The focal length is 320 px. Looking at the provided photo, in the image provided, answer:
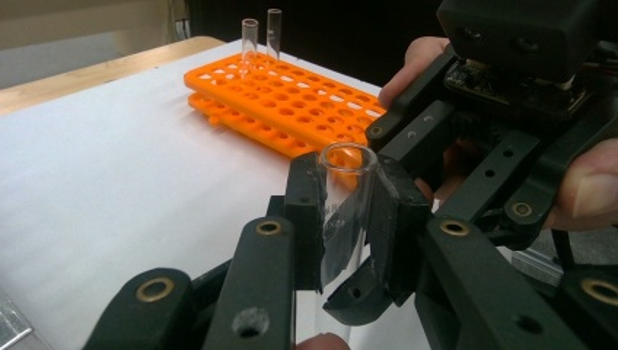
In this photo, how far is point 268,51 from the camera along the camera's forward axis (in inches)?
14.73

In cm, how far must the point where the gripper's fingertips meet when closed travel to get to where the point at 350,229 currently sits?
2.4

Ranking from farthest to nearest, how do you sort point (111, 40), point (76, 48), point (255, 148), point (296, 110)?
point (111, 40), point (76, 48), point (255, 148), point (296, 110)

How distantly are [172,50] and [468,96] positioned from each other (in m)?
0.569

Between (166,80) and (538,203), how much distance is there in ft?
1.476

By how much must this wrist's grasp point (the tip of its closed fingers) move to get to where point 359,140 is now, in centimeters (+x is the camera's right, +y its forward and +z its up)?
(3.7, 18.2, 3.4)

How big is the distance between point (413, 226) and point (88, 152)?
0.328 m

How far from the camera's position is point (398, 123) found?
0.138 m

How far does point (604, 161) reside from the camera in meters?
0.093

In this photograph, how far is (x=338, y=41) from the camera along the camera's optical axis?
1.141 m

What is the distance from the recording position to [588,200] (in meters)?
0.091

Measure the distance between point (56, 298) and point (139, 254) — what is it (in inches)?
2.03

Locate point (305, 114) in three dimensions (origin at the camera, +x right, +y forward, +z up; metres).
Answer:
(-0.003, 0.316, 0.060)

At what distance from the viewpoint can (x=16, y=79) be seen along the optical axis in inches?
62.00

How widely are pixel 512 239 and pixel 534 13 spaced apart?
0.226 ft

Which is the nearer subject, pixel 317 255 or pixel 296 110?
pixel 317 255

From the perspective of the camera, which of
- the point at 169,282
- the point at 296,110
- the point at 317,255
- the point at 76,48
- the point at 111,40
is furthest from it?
the point at 111,40

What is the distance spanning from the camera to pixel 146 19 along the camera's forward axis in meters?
1.594

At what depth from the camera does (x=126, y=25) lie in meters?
1.532

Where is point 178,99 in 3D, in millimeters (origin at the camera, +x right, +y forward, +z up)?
(-165, 399, 95)

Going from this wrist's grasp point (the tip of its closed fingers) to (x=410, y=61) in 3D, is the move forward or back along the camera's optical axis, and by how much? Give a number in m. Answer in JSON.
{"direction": "forward", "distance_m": 0.044}

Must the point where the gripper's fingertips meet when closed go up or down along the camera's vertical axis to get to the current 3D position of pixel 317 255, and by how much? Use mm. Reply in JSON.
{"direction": "down", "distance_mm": 20}

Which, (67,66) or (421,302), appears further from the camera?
(67,66)

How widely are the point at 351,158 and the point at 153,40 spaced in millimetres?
1968

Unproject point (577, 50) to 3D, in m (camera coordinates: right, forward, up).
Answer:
(0.083, 0.097, 0.039)

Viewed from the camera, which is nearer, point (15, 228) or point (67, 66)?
point (15, 228)

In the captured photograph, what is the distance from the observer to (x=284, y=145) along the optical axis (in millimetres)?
321
